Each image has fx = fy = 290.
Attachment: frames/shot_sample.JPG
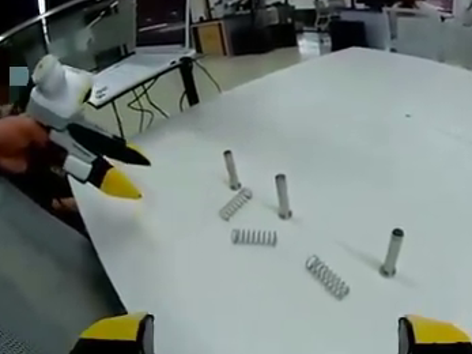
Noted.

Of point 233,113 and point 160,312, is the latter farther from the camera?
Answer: No.
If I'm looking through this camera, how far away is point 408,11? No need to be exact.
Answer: 179 cm.
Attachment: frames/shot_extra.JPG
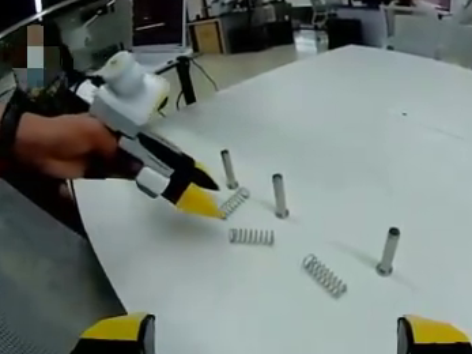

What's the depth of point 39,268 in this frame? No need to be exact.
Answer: 27 cm.
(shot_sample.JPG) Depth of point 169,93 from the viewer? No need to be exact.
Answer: 366 cm.
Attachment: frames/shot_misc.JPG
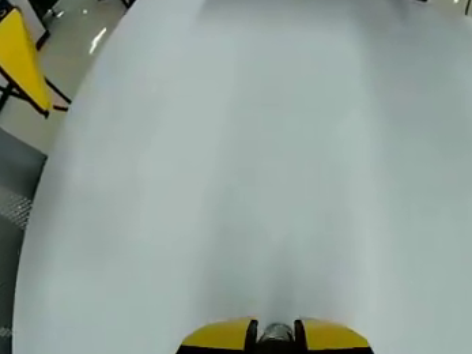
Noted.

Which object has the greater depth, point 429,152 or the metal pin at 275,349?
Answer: Point 429,152.
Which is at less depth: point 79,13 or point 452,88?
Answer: Point 452,88.
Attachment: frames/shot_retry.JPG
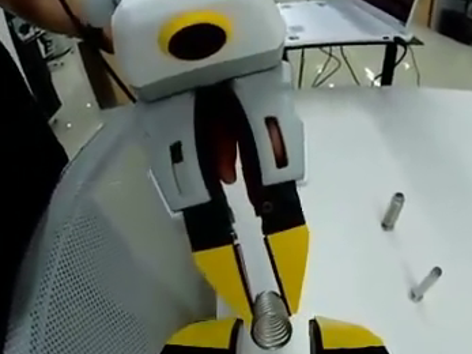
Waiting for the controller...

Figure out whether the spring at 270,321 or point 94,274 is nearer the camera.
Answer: The spring at 270,321.
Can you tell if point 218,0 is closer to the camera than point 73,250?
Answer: Yes.
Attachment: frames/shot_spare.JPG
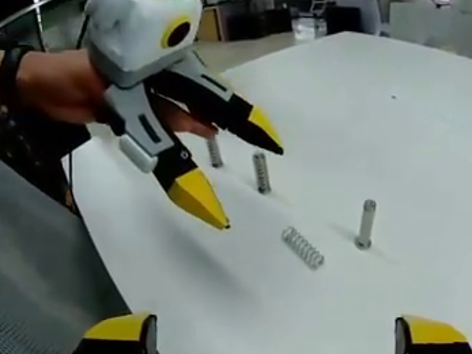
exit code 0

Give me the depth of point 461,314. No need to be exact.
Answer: 18 cm.
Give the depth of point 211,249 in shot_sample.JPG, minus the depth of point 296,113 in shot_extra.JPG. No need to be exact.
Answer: -26 cm.
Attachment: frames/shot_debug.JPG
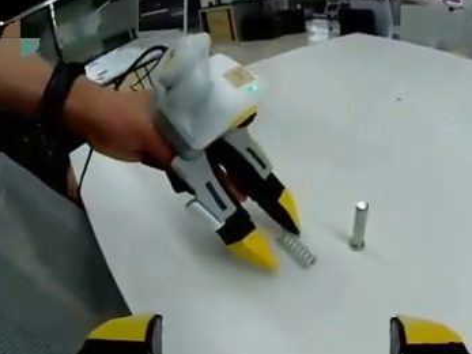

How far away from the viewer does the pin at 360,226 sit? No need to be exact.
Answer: 25 cm.
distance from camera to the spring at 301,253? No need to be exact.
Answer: 27 cm.
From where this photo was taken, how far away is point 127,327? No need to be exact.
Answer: 9 cm.
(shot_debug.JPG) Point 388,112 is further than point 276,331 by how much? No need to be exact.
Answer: 25 cm.
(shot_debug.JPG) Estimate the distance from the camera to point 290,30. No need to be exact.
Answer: 482 cm.
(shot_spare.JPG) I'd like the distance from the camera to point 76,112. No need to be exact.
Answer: 22 cm.
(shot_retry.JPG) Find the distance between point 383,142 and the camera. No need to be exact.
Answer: 44 cm.
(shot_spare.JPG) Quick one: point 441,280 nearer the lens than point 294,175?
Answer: Yes.
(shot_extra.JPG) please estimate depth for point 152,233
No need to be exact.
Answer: 37 cm.
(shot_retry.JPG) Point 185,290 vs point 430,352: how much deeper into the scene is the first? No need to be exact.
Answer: 11 cm.
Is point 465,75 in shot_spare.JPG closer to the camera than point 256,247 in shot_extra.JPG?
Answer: No.
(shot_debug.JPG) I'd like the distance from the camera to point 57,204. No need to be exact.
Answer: 38 cm.
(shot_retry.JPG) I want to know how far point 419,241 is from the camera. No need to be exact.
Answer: 30 cm.
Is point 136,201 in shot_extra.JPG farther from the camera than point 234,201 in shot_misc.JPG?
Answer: Yes.
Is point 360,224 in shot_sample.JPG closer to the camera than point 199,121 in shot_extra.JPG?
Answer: Yes.
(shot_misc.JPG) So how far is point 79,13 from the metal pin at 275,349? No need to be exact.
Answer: 263 cm.
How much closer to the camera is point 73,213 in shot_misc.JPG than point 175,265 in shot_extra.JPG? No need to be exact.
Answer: 12 cm.
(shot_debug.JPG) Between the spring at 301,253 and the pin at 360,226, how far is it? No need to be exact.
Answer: 6 cm.
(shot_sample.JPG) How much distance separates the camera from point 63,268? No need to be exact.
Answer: 30 cm.
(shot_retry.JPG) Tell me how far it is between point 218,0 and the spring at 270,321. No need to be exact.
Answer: 13 cm.
